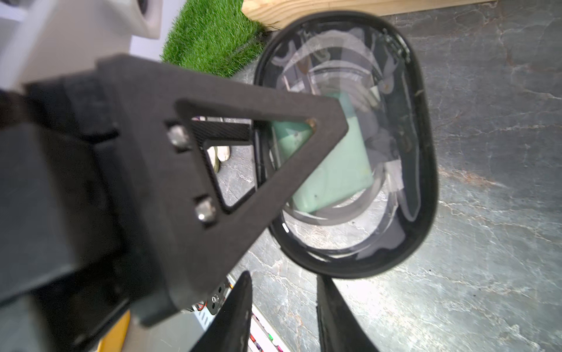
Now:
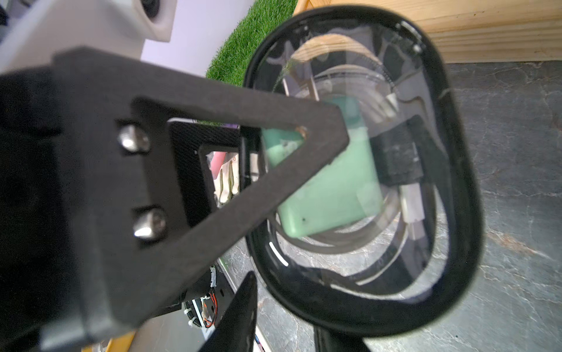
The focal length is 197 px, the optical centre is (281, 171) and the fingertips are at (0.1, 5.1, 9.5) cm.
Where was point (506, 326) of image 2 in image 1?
[471, 253]
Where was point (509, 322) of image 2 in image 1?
[473, 249]
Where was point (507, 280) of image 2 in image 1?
[470, 212]
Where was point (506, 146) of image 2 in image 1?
[467, 89]
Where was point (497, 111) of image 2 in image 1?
[458, 56]
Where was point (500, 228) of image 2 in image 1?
[464, 166]
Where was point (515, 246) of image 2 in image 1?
[477, 181]
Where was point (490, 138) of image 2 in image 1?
[453, 83]
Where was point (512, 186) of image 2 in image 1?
[473, 126]
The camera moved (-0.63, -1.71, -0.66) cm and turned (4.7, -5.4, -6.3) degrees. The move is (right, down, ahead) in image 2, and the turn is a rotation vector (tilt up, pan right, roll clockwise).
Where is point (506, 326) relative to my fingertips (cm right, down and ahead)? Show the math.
Same point in image 1: (471, 253)
Lens distortion: small, but non-square pixels can throw off triangulation
Depth by eye ~ 17.1 cm
Right of the camera ~ 19.5 cm
Down from the camera ~ 12.6 cm
Offset = (right, down, depth) - fingertips = (19.5, 12.6, 17.1) - (0.1, 5.1, 9.5) = (19.4, 7.5, 7.6) cm
If I closed now, would that point be between the fingertips? no
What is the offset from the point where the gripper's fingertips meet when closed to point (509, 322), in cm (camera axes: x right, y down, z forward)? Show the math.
Same point in image 1: (473, 249)
Lens distortion: small, but non-square pixels can throw off triangulation
Depth by eye ~ 17.0 cm
Right of the camera ~ 19.7 cm
Down from the camera ~ 12.2 cm
Offset = (right, down, depth) - fingertips = (19.7, 12.2, 17.0) - (0.1, 5.1, 9.5) = (19.6, 7.1, 7.5) cm
If I closed now, would that point be between the fingertips? no
